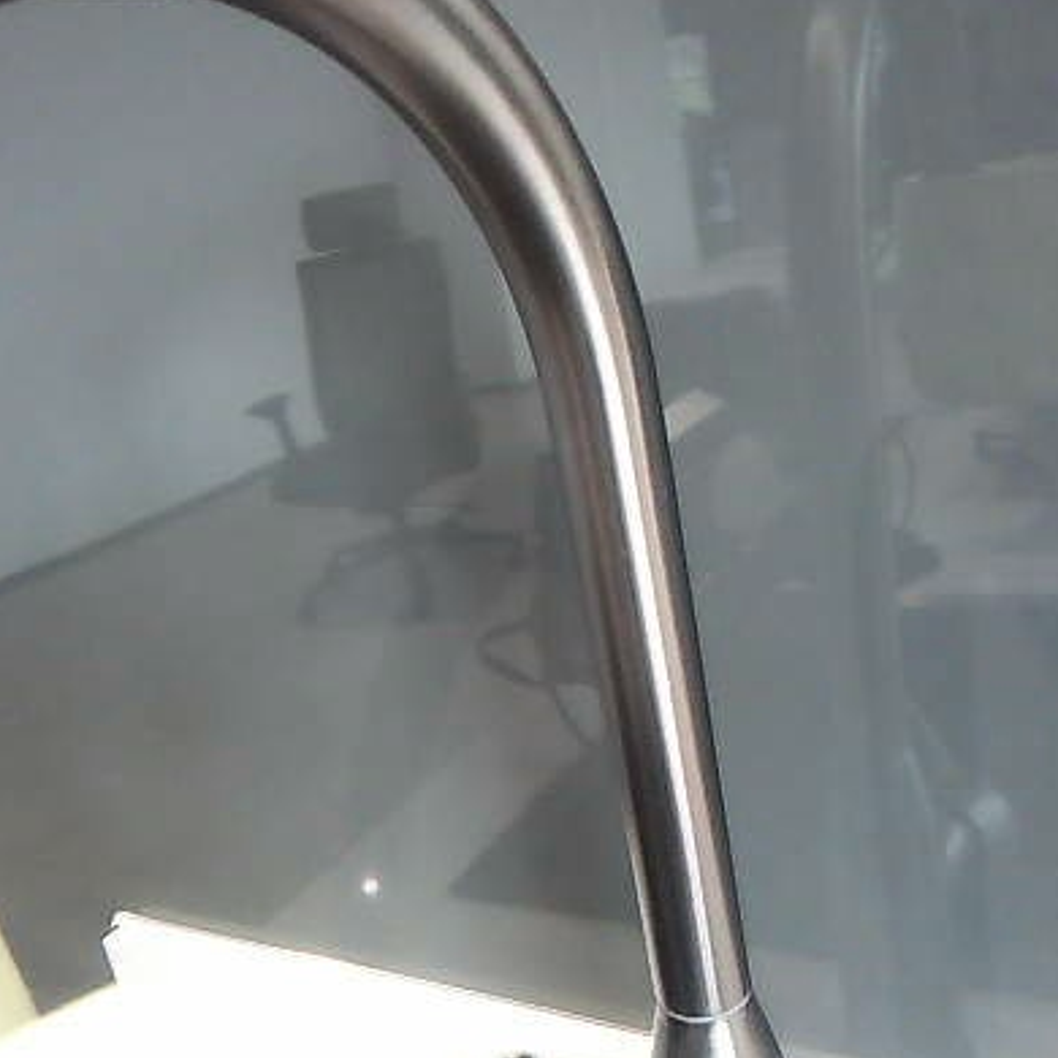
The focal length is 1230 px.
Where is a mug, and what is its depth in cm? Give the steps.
Location: (1034, 264)
Endpoints: (1040, 155), (1040, 402)
Size in pixels = 402 - 155 = 247 px
Real size ≈ 5.2 cm
Depth = focal length × real size / size in pixels = 1230 × 5.2 / 247 = 25.9 cm
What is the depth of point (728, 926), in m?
0.297
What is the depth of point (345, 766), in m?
0.445
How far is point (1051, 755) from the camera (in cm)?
31.4
